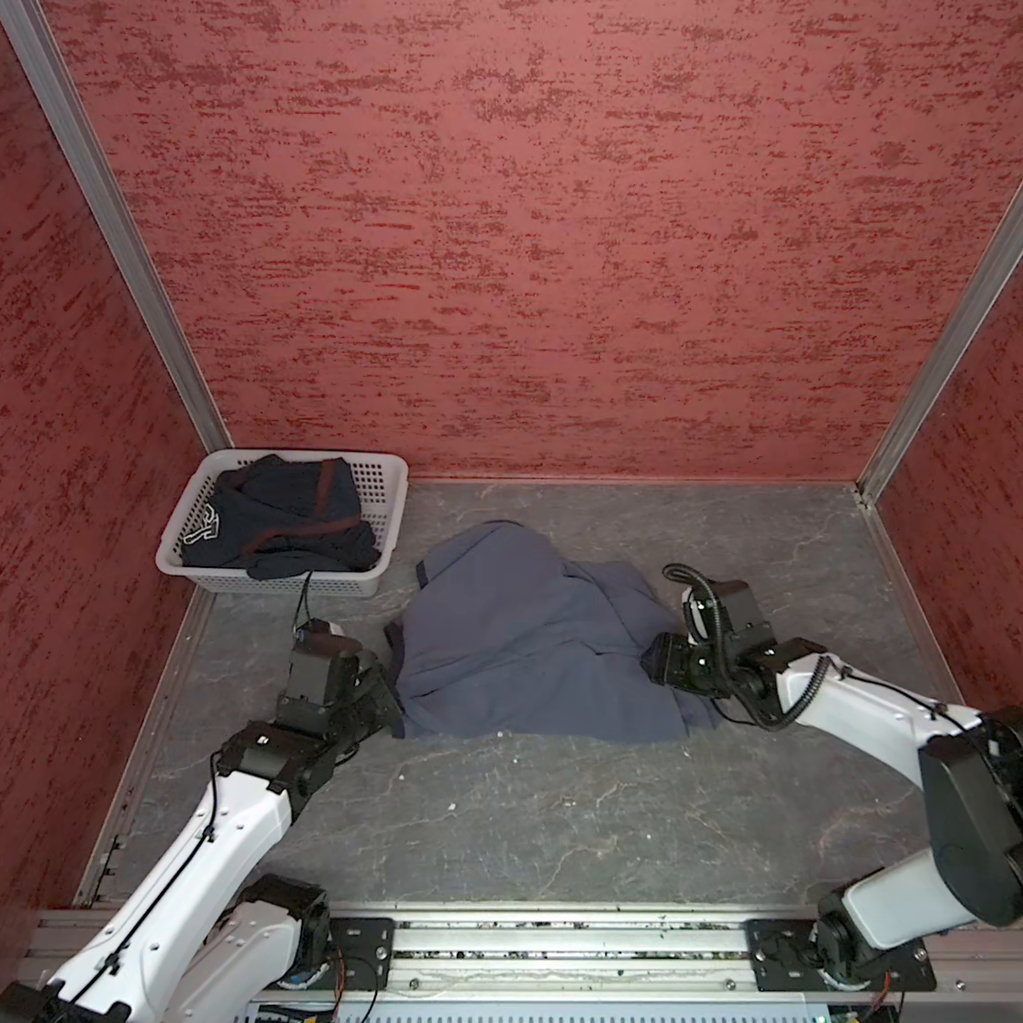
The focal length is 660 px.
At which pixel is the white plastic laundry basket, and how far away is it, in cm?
(381, 478), 115.6 cm
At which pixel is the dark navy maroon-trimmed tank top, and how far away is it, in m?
(273, 517), 1.075 m
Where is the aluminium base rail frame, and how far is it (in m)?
(670, 958), 0.764 m
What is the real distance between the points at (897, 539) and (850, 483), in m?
0.139
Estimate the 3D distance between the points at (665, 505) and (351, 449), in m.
0.582
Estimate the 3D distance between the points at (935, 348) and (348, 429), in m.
0.979
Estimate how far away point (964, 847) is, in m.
0.472
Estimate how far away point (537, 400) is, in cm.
112.4
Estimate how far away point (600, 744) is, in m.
0.922
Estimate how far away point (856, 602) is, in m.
1.084
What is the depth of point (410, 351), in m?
1.053
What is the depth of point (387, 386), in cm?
110.7
